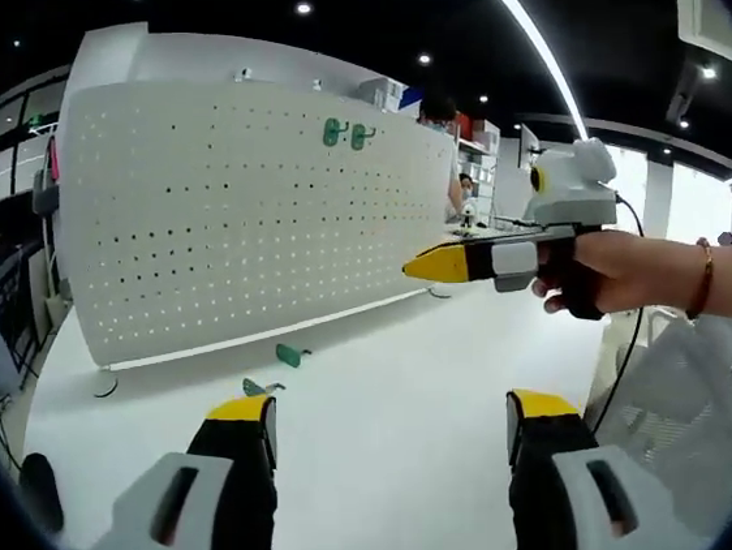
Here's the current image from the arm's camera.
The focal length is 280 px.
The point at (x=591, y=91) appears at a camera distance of 218.4 cm.
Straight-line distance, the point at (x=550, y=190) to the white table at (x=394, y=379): 28.6 cm.
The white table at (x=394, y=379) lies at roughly 34.2 cm from the camera.
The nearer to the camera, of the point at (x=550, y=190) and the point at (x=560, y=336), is the point at (x=550, y=190).
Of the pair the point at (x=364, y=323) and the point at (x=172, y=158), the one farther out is the point at (x=364, y=323).
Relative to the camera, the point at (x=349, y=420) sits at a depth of 27.0 cm.
